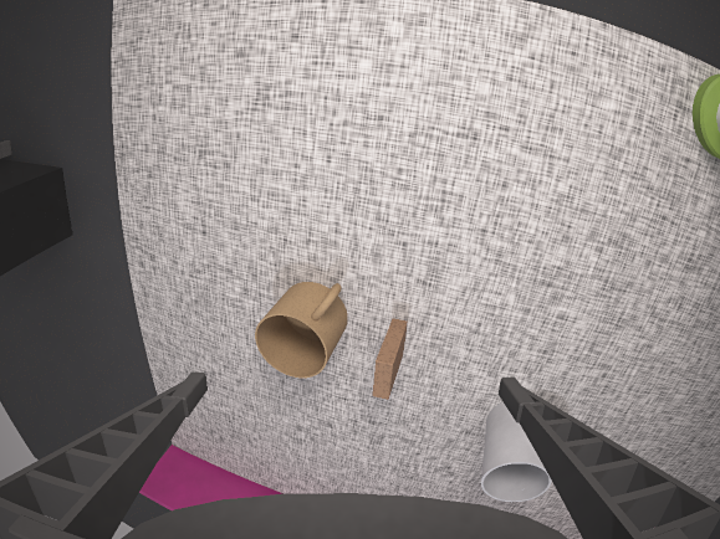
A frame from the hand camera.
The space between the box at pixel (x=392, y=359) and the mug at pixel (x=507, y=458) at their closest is 14.8cm.
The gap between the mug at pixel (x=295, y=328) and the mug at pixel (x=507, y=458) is 22.9cm.
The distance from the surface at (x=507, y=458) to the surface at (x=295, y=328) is 31.9cm.
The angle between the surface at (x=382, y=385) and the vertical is 89 deg.
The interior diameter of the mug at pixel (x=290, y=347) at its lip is 8.7cm.
